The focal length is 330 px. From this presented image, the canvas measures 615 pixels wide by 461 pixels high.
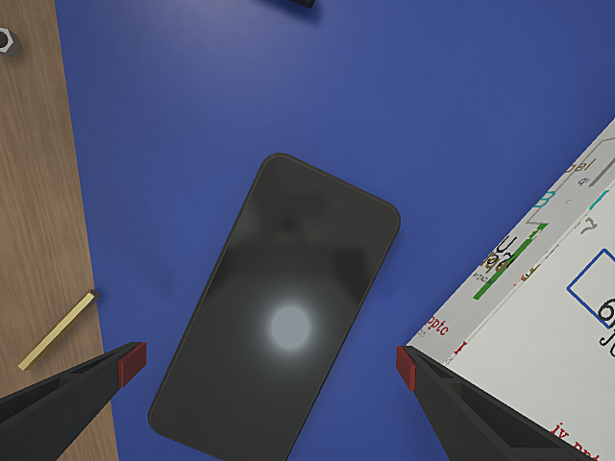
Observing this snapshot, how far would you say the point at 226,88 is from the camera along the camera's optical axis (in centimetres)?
14.8

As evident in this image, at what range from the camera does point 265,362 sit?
0.15m

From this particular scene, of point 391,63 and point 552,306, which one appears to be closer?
point 552,306

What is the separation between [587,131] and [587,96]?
0.63 inches

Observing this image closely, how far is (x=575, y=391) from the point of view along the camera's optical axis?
5.24 inches

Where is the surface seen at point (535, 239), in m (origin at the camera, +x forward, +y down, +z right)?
(0.140, 0.004, 0.097)

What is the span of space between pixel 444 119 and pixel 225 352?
0.15 meters

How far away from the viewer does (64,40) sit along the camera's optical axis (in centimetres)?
14.4

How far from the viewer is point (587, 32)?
0.15 meters

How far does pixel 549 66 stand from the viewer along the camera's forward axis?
15.3 cm

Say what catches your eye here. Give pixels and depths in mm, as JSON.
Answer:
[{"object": "phone", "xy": [274, 313], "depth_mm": 149}, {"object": "nut", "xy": [12, 43], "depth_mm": 139}]

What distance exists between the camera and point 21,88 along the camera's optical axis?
14.5 cm

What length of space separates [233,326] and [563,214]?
0.489 feet

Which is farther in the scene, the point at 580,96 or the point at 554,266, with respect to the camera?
the point at 580,96

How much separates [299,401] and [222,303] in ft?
0.19

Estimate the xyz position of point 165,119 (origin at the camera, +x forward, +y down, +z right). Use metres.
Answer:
(0.149, -0.050, -0.064)

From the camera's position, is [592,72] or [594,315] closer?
[594,315]

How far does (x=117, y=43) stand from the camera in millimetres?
145
